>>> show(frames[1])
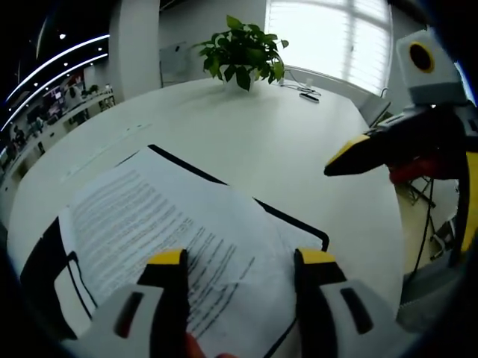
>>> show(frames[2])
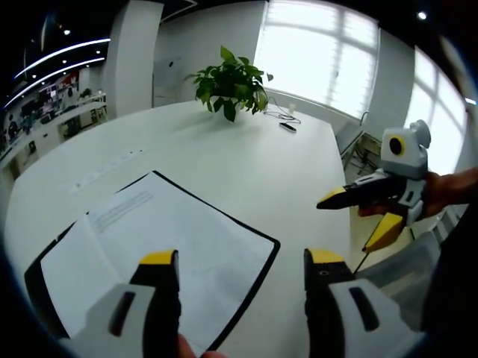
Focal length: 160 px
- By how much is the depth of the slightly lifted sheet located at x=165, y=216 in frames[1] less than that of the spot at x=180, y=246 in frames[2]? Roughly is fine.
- 2 inches
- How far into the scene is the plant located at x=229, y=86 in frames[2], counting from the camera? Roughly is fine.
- 24 inches
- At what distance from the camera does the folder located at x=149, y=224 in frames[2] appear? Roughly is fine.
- 8 inches
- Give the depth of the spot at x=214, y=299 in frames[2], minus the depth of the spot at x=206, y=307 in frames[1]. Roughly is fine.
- 2 inches
